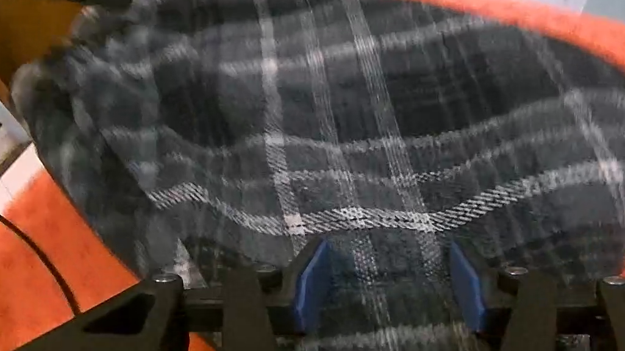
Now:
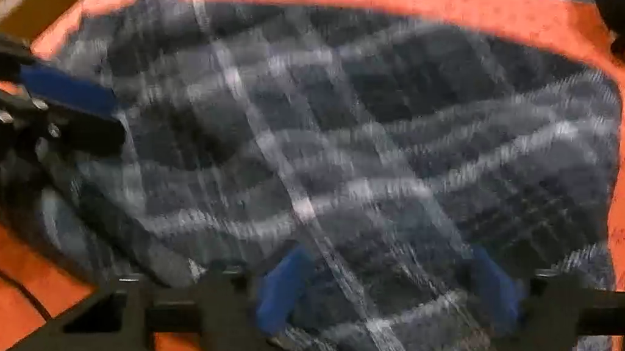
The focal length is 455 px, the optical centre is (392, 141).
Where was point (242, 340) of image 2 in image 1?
on the gripper
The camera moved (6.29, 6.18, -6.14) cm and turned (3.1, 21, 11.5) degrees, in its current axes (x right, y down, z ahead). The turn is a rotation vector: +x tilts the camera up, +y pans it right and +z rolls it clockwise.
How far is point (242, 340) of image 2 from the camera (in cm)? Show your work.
Same point in image 1: it moves with the camera, so can't triangulate
Depth by eye ≈ 6.3 cm
